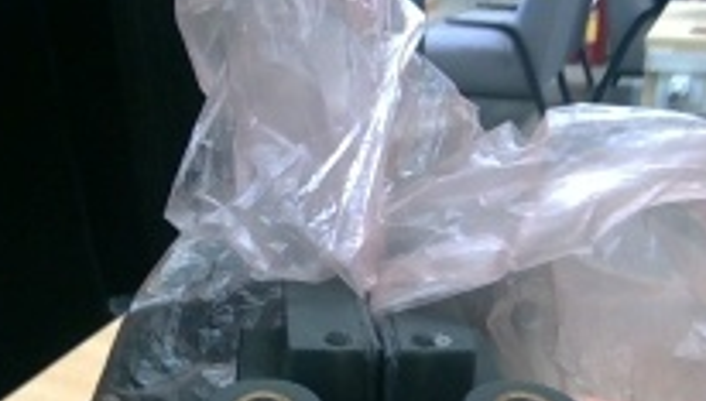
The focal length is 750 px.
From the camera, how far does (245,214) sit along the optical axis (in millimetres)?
101

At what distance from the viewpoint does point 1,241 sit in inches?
52.57

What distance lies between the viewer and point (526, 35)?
10.892ft

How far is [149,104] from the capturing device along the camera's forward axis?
57.98 inches

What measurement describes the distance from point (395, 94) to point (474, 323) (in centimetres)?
4.0

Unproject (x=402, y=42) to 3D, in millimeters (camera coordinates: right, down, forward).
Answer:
(8, -26, 126)

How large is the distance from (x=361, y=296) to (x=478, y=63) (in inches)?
134.17

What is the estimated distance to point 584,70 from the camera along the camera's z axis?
4.11 m

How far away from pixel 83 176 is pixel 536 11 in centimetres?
239.3

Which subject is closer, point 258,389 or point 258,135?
point 258,389

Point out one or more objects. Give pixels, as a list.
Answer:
- crumpled film [371, 155]

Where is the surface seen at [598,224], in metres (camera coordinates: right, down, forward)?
(0.032, 0.003, 0.100)

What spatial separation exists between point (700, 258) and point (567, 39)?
147.72 inches

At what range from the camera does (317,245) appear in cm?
9.6

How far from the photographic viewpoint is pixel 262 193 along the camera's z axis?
104 mm

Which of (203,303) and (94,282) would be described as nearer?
(203,303)

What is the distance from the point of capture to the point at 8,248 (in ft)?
4.44
